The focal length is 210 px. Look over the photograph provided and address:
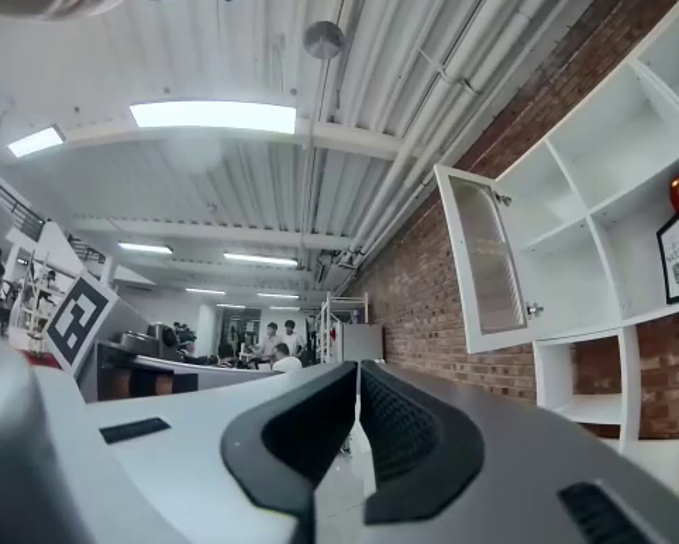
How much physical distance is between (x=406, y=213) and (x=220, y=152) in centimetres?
196.0

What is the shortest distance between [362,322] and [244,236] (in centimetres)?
225.2

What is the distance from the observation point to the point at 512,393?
819 mm

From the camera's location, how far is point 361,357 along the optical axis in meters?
2.412

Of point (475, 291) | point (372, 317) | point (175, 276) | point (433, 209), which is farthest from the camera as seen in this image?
point (175, 276)

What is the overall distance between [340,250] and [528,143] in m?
2.921

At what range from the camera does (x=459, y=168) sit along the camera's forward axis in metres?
1.322

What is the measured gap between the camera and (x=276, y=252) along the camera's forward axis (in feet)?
12.996

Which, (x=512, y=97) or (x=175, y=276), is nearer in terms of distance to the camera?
(x=512, y=97)

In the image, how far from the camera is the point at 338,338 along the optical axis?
2.456 meters

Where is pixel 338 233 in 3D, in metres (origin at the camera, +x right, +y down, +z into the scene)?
(-0.016, -0.612, 3.318)

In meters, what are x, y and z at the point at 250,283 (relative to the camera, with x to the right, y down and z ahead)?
(-1.951, 0.271, 4.523)

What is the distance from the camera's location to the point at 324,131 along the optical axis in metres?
1.441

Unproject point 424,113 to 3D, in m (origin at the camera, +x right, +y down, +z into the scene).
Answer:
(0.485, -0.937, 0.998)

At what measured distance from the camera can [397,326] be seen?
2.252 metres

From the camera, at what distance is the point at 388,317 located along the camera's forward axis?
2.549 meters

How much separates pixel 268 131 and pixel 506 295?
170.9 centimetres

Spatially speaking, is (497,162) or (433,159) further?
(433,159)

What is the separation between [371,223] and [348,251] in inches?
33.82

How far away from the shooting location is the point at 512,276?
0.565 meters

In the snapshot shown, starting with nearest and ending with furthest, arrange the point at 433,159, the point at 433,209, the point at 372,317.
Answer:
the point at 433,159 < the point at 433,209 < the point at 372,317

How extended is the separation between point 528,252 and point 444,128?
0.962 metres
